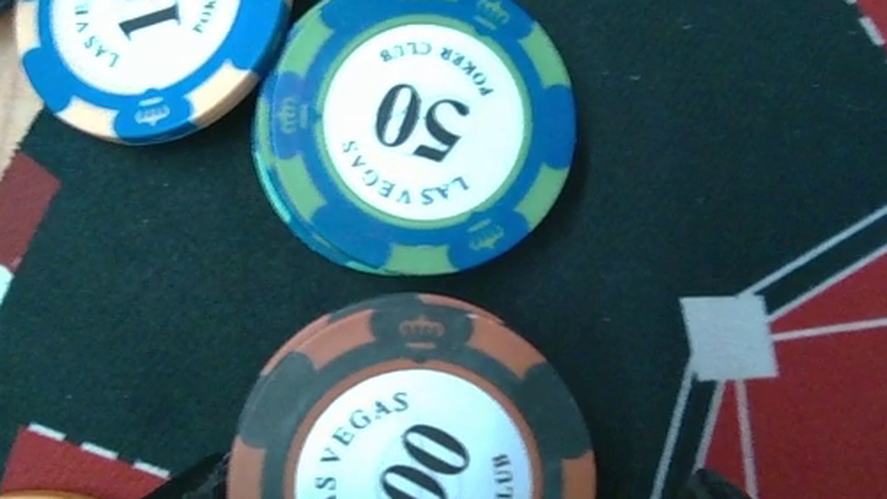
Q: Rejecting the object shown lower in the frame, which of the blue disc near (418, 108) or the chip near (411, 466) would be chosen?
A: the blue disc
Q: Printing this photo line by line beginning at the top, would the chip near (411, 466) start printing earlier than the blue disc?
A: no
